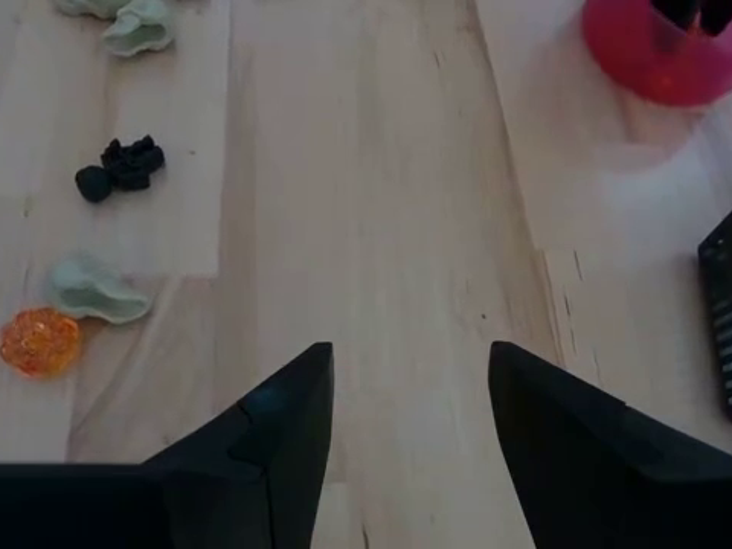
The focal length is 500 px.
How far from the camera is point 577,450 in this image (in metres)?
0.070

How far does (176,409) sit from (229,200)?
0.285 ft

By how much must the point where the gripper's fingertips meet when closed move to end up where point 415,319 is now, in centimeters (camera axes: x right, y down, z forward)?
(1.1, -0.1, 9.4)

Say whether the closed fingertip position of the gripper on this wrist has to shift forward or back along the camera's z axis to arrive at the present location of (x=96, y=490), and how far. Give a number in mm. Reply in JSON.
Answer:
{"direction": "back", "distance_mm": 74}

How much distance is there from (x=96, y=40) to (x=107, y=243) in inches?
4.24

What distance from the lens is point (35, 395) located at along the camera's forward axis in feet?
0.543

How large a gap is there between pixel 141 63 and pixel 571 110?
220 millimetres

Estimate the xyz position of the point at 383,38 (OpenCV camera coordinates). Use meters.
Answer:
(0.009, -0.126, 0.265)

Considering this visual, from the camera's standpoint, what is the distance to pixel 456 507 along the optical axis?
0.177 meters

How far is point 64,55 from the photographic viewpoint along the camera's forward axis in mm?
223

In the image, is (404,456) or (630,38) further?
(630,38)

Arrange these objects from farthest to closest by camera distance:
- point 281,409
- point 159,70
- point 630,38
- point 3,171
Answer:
point 630,38
point 159,70
point 3,171
point 281,409

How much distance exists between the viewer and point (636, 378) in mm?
211

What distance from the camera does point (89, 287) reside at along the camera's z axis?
17.0 cm

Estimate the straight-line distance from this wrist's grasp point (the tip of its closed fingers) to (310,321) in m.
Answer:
0.091

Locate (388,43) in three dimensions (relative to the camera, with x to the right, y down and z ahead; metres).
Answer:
(0.012, -0.123, 0.264)

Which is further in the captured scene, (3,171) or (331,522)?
(3,171)

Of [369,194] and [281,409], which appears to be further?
[369,194]

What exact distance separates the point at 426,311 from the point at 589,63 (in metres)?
0.193

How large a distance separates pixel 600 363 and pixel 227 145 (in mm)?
187

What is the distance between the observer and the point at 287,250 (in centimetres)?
20.5

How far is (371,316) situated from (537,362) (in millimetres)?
109

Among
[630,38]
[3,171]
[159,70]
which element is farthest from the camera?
[630,38]

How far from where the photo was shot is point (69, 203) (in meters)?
0.195

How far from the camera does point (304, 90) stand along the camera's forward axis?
0.240 meters

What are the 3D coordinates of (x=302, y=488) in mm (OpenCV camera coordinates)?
(-10, 34, 78)

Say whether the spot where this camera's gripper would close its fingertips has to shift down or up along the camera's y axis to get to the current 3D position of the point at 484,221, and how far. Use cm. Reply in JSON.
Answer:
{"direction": "up", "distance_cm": 4.3}
